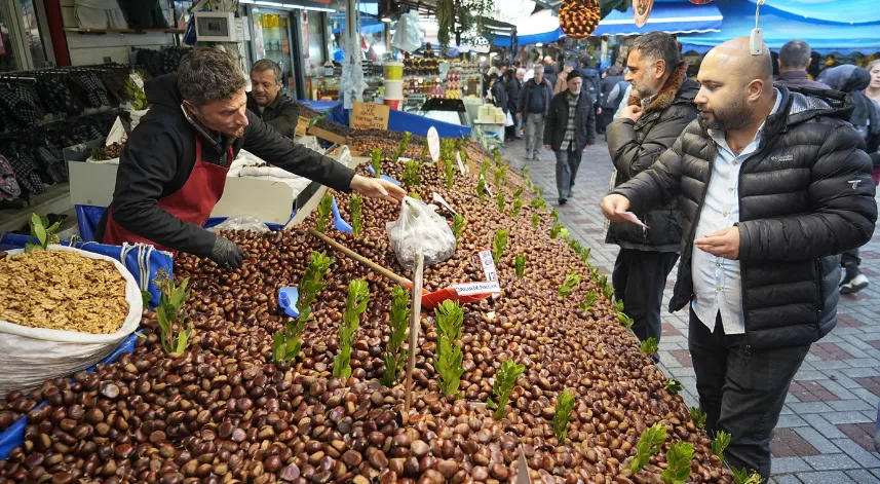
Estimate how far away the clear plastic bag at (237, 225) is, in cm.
301.8
